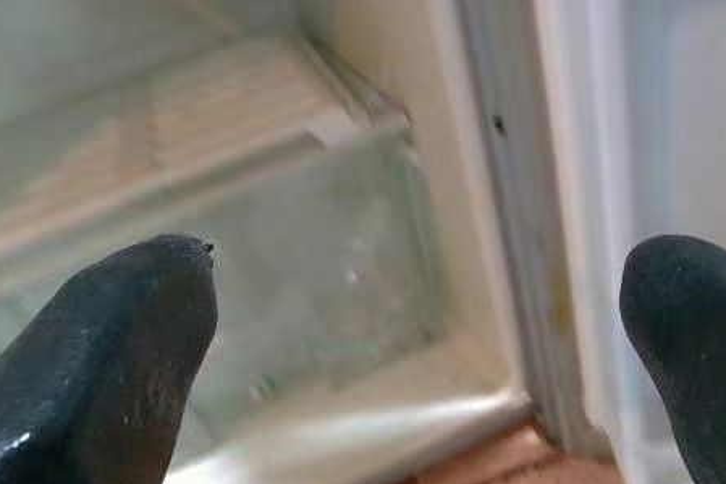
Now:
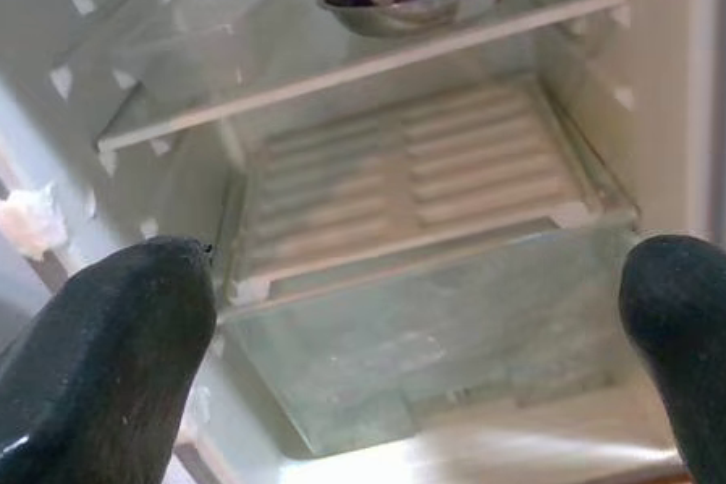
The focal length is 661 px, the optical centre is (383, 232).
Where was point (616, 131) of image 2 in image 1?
[368, 28]
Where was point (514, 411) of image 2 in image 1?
[329, 395]
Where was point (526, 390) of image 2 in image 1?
[338, 367]
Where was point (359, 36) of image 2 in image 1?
out of view
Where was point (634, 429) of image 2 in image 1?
[462, 384]
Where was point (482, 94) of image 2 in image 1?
[238, 47]
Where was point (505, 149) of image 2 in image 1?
[260, 85]
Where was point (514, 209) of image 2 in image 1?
[269, 131]
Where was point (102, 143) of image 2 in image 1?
out of view
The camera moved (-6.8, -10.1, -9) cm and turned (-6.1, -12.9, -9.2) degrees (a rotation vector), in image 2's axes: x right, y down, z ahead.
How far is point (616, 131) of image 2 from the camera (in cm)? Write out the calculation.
Same point in image 1: (368, 28)
Lens distortion: small
Without the rotation = (368, 28) rotated by (6.1, 12.9, 9.2) degrees = (562, -46)
Disparity in y = -46 - 131 = -177 px
Pixels from centre = -46 - 232 = -278 px
Depth = (focal length × move down - pixels from centre × move ahead) / disparity = (661 × (-10.1) - (-278) × (-9)) / (-177) = (-6676.1 - 2502) / (-177) = -9178.1 / (-177) = 51.9 cm
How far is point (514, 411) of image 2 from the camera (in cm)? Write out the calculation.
Same point in image 1: (329, 395)
Lens distortion: small
Without the rotation = (329, 395) rotated by (6.1, 12.9, 9.2) degrees = (458, 324)
Disparity in y = 324 - 411 = -87 px
Pixels from centre = 324 - 232 = 92 px
Depth = (focal length × move down - pixels from centre × move ahead) / disparity = (661 × (-10.1) - 92 × (-9)) / (-87) = (-6676.1 - (-828)) / (-87) = -5848.1 / (-87) = 67.2 cm
